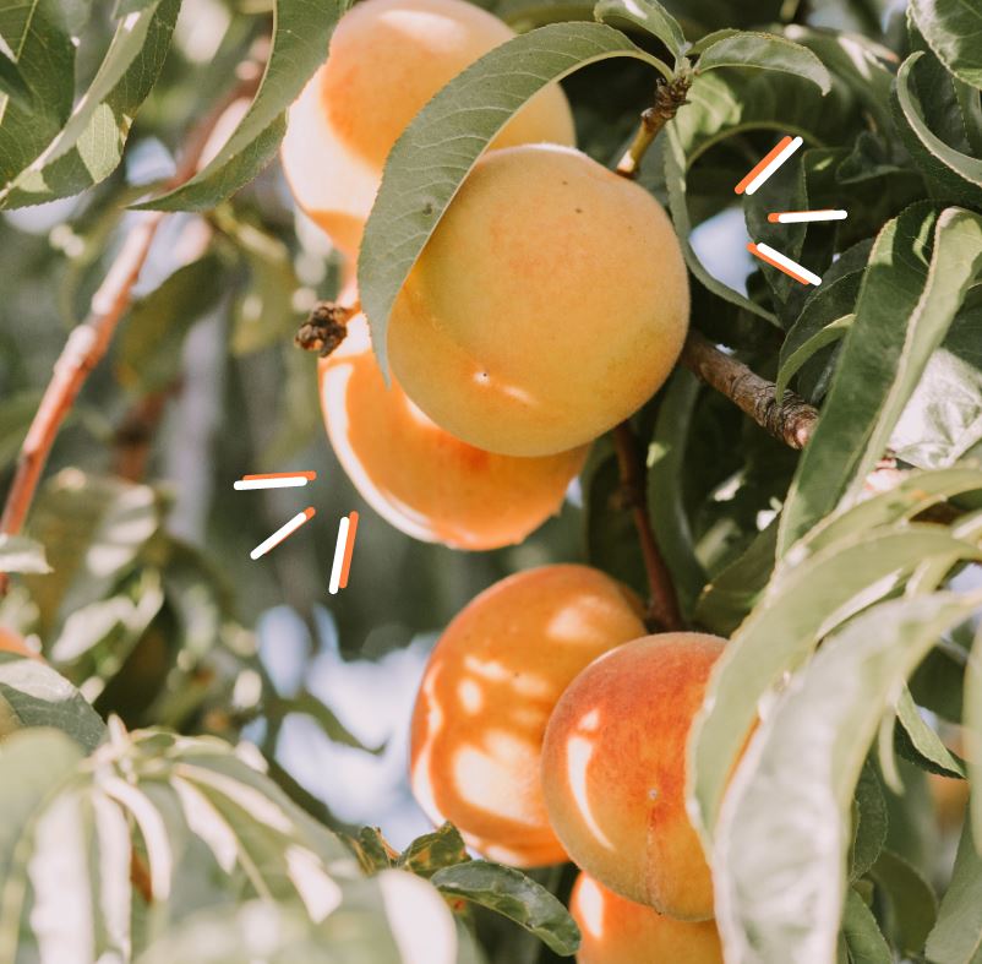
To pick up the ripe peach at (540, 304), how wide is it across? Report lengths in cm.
6.7
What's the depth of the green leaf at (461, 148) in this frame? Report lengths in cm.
42.4
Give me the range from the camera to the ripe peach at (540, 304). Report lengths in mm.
433
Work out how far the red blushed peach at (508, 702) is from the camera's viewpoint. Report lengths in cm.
48.4
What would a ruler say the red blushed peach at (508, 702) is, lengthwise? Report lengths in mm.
69
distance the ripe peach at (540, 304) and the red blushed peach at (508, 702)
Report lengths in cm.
10.6
